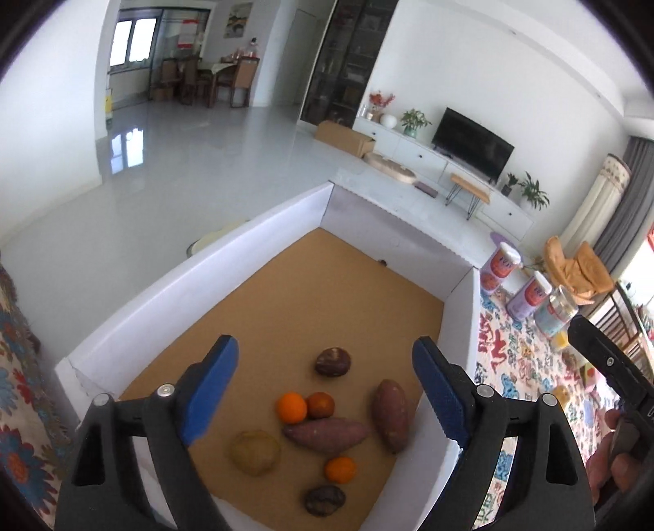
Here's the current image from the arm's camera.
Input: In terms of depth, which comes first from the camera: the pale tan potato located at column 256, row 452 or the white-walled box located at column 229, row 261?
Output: It looks like the pale tan potato is nearer.
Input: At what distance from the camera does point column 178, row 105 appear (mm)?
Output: 2944 millimetres, roughly.
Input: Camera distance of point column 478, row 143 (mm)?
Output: About 2113 millimetres from the camera.
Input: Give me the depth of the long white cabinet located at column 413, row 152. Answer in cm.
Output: Maybe 247.8 centimetres.
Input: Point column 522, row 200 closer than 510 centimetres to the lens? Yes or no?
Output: Yes
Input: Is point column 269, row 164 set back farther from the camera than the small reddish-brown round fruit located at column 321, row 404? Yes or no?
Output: Yes
